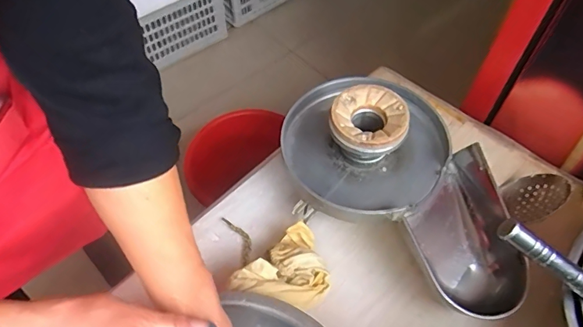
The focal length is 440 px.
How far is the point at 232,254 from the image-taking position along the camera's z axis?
62.4cm

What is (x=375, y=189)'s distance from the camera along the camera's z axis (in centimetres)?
62.5

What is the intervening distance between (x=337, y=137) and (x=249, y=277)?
0.217 metres

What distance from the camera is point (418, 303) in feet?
1.918

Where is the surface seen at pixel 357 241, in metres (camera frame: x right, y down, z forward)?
(0.096, 0.113, 0.636)

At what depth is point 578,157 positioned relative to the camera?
0.717m

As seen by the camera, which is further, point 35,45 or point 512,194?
point 512,194

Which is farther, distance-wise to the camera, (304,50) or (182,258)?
(304,50)

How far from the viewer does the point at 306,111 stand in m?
0.689

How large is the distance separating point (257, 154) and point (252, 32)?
716 mm

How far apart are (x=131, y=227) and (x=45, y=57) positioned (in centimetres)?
15.5

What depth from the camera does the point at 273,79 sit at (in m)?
1.523

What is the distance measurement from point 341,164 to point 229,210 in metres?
0.185

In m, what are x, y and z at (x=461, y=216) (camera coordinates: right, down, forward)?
(0.242, 0.076, 0.627)

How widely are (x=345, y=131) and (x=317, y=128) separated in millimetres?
110

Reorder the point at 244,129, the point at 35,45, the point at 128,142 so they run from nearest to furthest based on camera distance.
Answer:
1. the point at 35,45
2. the point at 128,142
3. the point at 244,129

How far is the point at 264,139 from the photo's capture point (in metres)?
1.092

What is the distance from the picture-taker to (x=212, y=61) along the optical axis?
1.546 metres

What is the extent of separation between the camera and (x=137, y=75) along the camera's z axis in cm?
31.3

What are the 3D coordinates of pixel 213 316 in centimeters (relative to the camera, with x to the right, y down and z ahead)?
(-7.5, 14.7, 42.0)

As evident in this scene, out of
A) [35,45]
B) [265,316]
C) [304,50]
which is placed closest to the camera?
[35,45]

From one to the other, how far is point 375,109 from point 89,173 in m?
0.403

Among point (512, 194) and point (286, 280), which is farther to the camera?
point (512, 194)
